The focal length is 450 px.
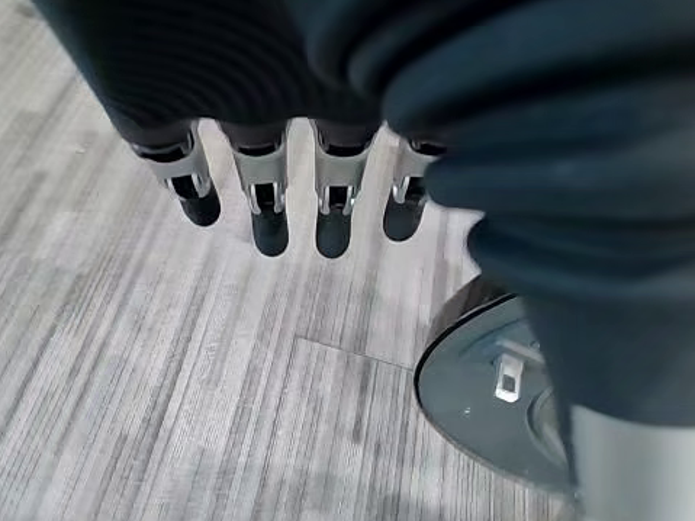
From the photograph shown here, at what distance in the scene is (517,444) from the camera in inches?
13.04

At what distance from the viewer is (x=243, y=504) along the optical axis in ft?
1.644

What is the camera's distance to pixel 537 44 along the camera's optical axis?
0.046m

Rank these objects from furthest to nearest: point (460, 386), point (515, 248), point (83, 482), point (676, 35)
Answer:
1. point (83, 482)
2. point (460, 386)
3. point (515, 248)
4. point (676, 35)

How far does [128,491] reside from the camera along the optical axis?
1.556ft

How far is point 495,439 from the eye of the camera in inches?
13.39

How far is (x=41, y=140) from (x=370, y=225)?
48.8 centimetres

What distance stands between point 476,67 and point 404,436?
60.1 centimetres

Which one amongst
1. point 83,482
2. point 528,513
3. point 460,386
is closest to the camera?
point 460,386

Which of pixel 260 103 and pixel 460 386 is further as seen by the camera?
pixel 460 386

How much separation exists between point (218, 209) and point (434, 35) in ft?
0.503

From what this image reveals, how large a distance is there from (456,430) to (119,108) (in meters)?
0.339

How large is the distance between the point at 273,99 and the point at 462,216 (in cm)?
73.5

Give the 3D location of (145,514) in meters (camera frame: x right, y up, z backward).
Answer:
(-0.226, -0.284, -0.470)

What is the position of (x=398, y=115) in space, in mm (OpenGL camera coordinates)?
(6, 18, -61)

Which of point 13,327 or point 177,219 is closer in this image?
point 13,327

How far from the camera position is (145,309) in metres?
0.569

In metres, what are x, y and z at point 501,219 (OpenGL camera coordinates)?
(0.020, 0.005, -0.063)

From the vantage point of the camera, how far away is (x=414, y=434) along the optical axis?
23.47 inches

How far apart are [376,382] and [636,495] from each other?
0.561 meters

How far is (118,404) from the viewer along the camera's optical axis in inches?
20.06

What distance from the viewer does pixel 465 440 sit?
1.189ft
